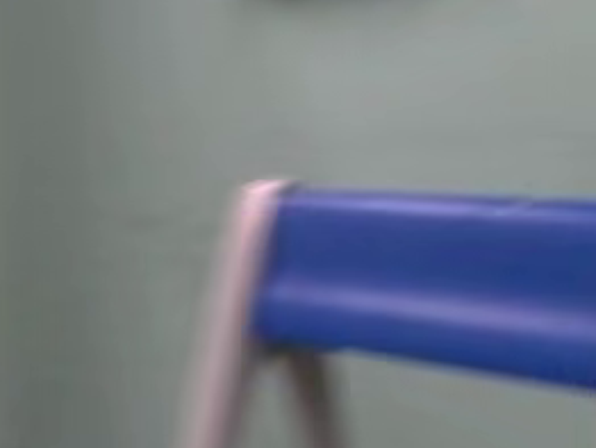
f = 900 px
Input: Please determine how far apart the spot at <233, 312> and the spot at <456, 255> are. Answer in centimetres. Leave out the unit.
Output: 11.2
Input: Distance from the spot at <335, 48> to the spot at <503, 130>? Answer in centimetres. Leave out the unit.
Output: 21.5
Input: Say which is nearer to the lens: the spot at <171, 5> or the spot at <456, 255>.
Output: spot at <456, 255>
Input: From where the camera is, is the spot at <344, 303> the more distant one compared to the spot at <335, 48>?
Output: No
Input: Give me the range from the camera to the spot at <174, 426>. Answer in centimetres. Leave out the unit.
Output: 114.4
Input: Camera distance of the spot at <233, 312>? Answer in centimetres. Leave out the unit.
Output: 40.5
